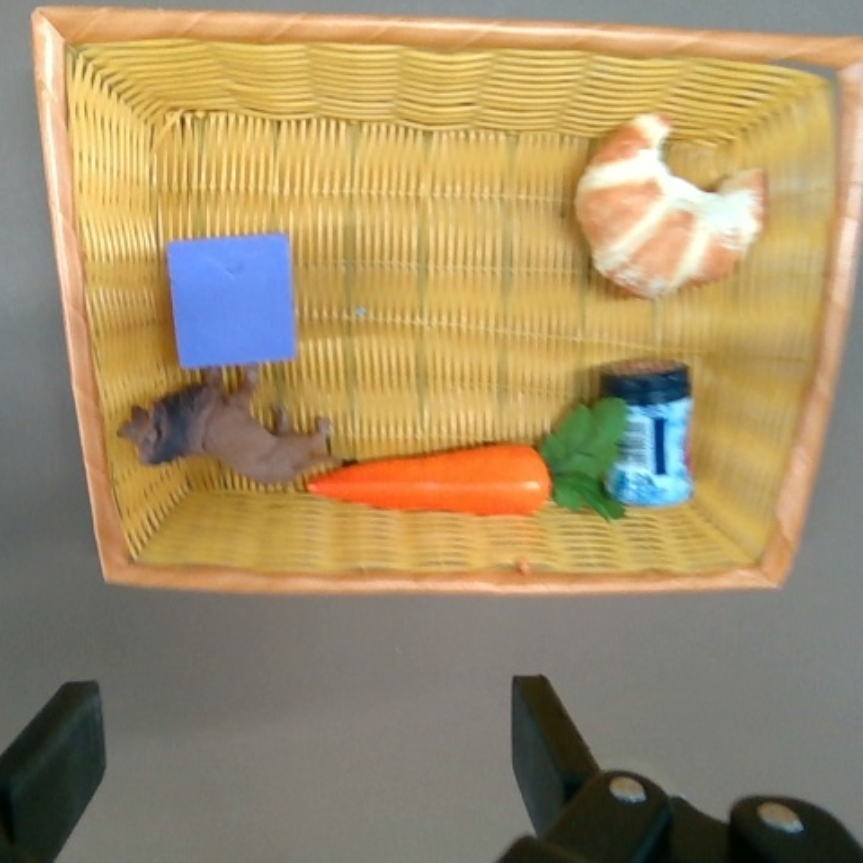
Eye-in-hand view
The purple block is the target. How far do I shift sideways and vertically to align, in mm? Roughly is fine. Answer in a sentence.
Adjust 48 mm left and 104 mm up.
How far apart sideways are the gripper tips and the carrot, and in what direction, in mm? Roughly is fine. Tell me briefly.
From here, 58 mm right.
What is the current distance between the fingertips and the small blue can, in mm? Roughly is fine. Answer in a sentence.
It's 295 mm.
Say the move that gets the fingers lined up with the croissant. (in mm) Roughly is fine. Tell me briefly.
About 172 mm right and 154 mm up.
